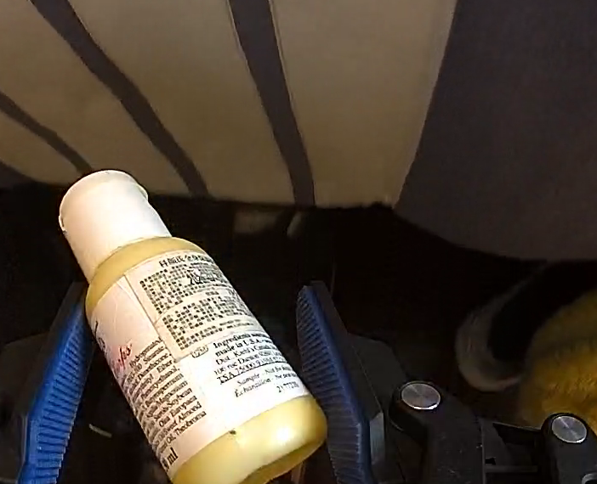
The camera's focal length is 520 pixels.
**Question:** Depth to pixel (218, 8), please.
**Answer:** 10.9 cm

**Question:** How far from the camera would you say pixel (187, 119) is?
**Answer:** 17.1 cm

**Question:** I want to know how far the slanted yellow plastic bottle at (202, 359) is from the camera.
**Answer:** 8.8 cm

**Question:** How far off is pixel (8, 363) from the slanted yellow plastic bottle at (202, 359)?
**Answer:** 3.6 cm

**Question:** Give me the range from the camera to pixel (8, 363).
**Answer:** 8.3 cm

**Question:** Please tell me the depth of pixel (167, 109) as seen from the camera.
**Answer:** 16.6 cm

**Question:** Estimate the true distance between pixel (103, 334) and pixel (401, 26).
**Answer:** 9.0 cm

**Question:** Do you think pixel (103, 334) or pixel (41, 115) is closer to the camera?
**Answer:** pixel (103, 334)

